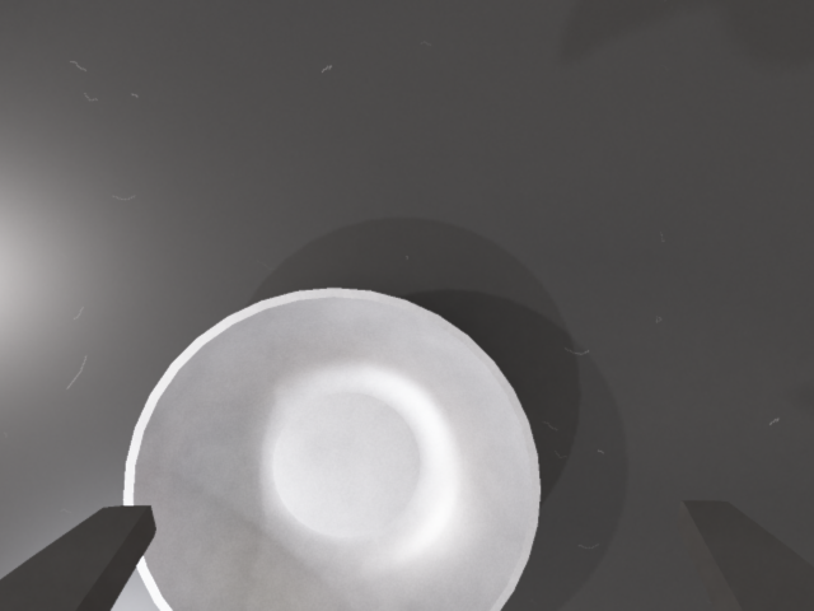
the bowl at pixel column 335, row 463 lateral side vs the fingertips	left
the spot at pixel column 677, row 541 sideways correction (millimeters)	right 101
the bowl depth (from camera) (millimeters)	249
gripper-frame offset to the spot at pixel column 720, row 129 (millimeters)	right 118, up 32, forward 196
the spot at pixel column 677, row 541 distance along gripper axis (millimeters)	135
